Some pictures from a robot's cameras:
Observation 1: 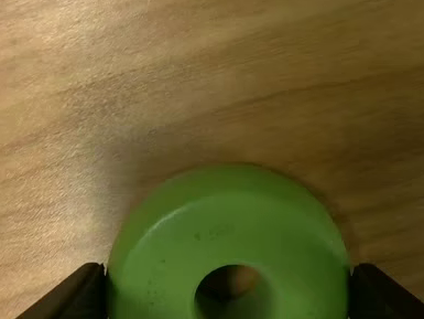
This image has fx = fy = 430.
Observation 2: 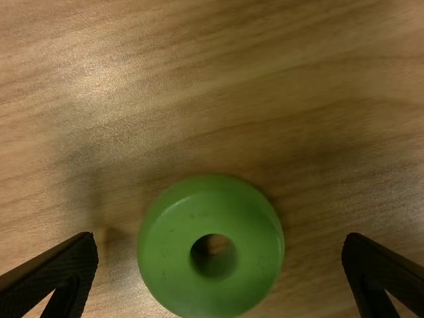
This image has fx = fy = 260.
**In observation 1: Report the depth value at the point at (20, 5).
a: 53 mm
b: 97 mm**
b

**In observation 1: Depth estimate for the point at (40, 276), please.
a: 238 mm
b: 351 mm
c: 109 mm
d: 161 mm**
c

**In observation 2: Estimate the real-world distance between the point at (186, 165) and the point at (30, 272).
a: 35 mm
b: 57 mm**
b

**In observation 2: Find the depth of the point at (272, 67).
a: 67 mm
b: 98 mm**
b

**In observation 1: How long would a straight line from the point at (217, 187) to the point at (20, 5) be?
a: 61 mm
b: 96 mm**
a

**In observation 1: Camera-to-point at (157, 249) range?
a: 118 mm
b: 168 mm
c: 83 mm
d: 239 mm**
c

